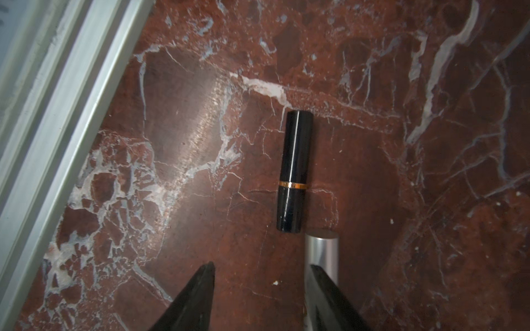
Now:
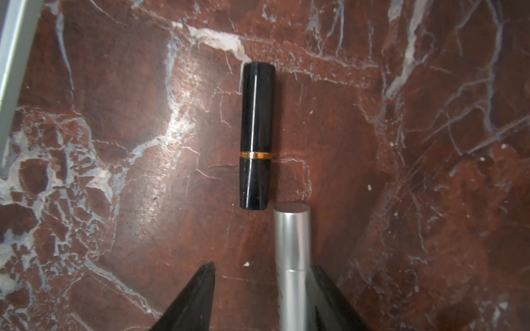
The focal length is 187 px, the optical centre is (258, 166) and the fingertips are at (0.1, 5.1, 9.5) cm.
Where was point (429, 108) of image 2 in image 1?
[446, 155]
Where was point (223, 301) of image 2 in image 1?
[252, 316]
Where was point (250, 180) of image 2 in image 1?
[287, 206]
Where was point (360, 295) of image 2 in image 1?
[381, 324]
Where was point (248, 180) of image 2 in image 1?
[286, 206]
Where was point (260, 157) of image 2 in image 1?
[297, 187]
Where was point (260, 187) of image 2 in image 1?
[295, 213]
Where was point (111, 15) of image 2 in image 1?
[183, 65]
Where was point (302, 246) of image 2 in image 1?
[330, 270]
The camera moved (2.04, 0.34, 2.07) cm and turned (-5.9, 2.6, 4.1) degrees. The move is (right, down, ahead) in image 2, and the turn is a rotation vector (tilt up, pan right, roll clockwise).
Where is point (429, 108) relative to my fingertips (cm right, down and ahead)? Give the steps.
Match in image 1: (446, 155)
Lens distortion: small, but non-square pixels can throw off triangulation
Estimated depth ~ 12.3 cm
Right of the camera ~ 11.3 cm
Down from the camera ~ -3.6 cm
Offset = (right, down, depth) - fingertips = (11.3, -3.6, 12.3) - (0.1, 5.1, 9.5) = (11.2, -8.7, 2.8) cm
Would the fingertips close on that exact spot? no
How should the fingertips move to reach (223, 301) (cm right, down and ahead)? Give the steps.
Match in image 1: (252, 316)
Lens distortion: small
Without the rotation = (252, 316) rotated by (5.9, -2.6, -4.1) degrees = (254, 287)
Parallax in x = 254 - 223 = 31 px
Pixels from centre = 254 - 258 = -4 px
Depth = (focal length * move right - pixels from centre * move ahead) / parallax = (187 * 2.04 - (-4) * 2.07) / 31 = (381.48 - (-8.28)) / 31 = 389.76 / 31 = 12.6 cm
Right of the camera ~ -2.3 cm
Down from the camera ~ 8.5 cm
Offset = (right, down, depth) - fingertips = (-2.3, 8.5, 12.6) - (0.1, 5.1, 9.5) = (-2.4, 3.4, 3.1) cm
Would the fingertips close on that exact spot? no
